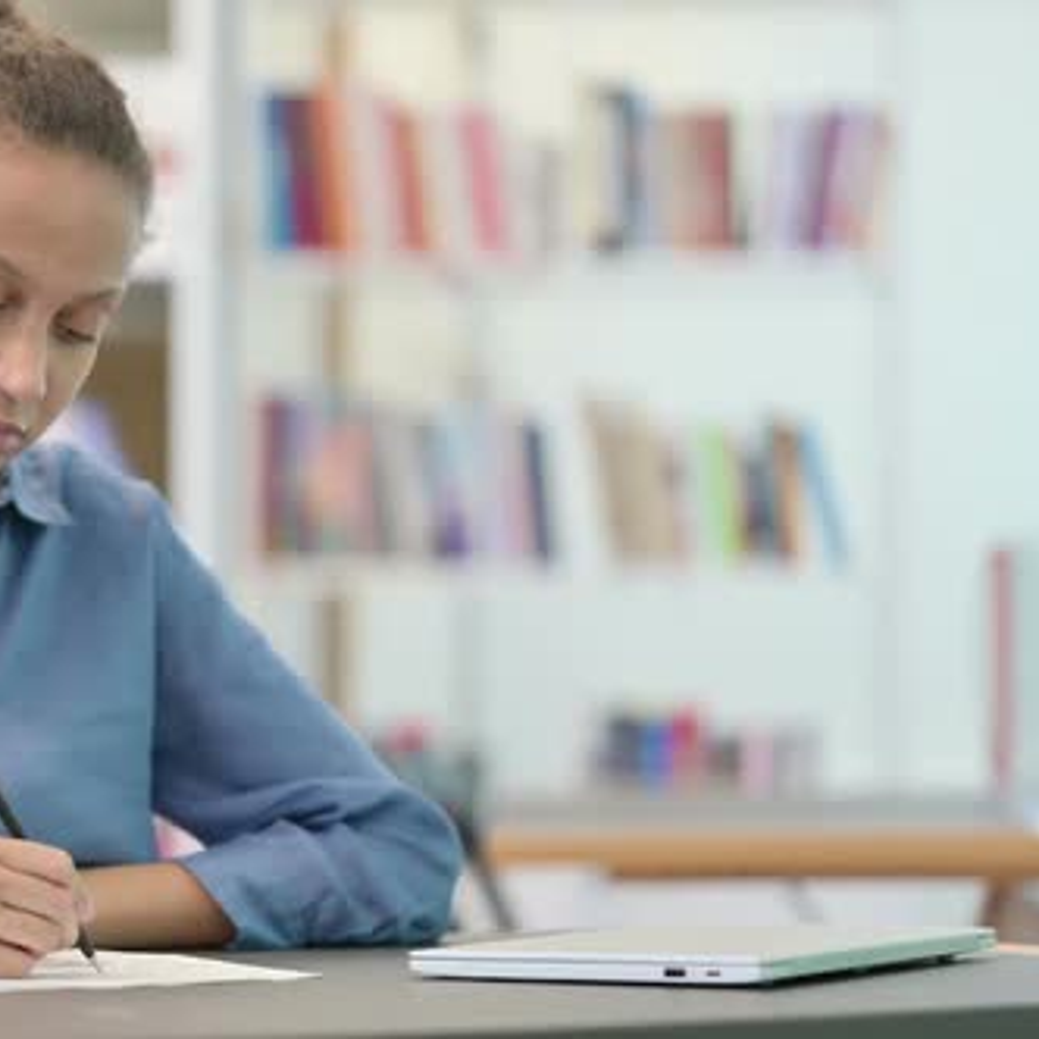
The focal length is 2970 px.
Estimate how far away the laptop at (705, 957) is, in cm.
142.4
